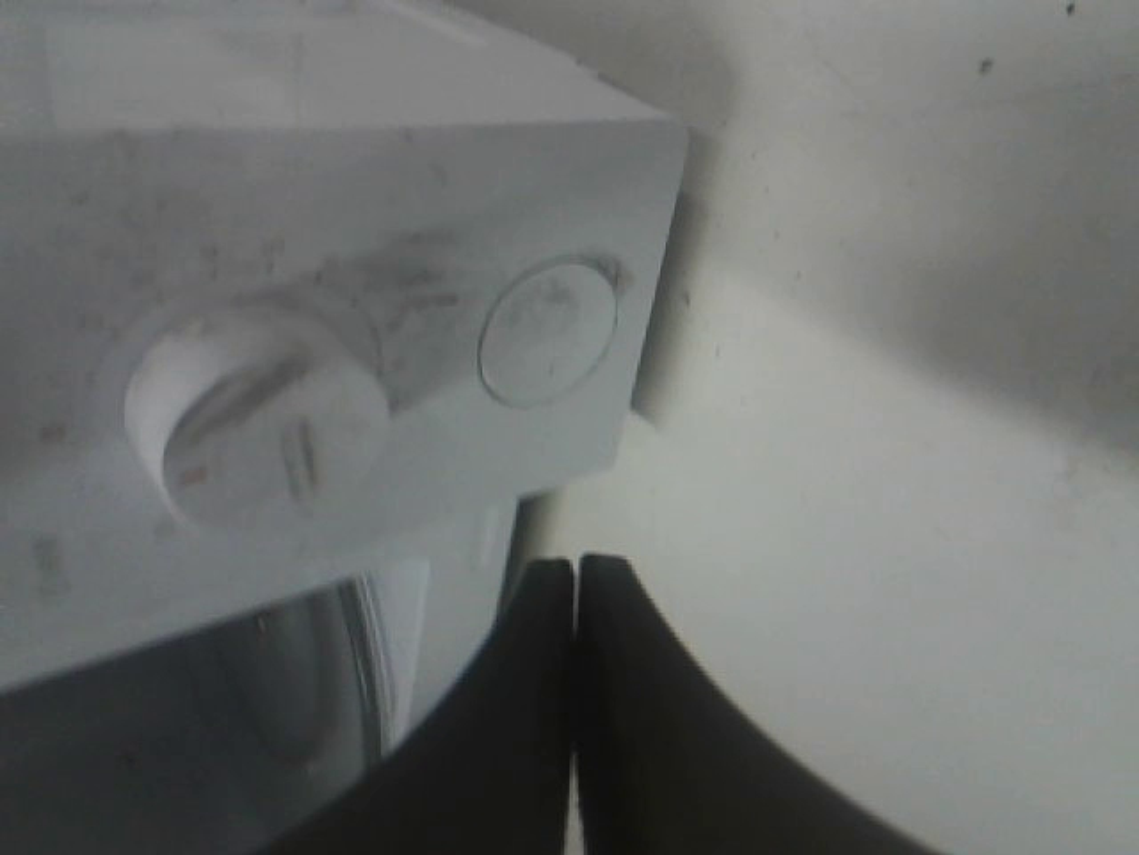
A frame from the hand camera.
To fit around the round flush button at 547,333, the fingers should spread 34 millimeters.
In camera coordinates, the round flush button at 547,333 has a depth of 185 millimeters.
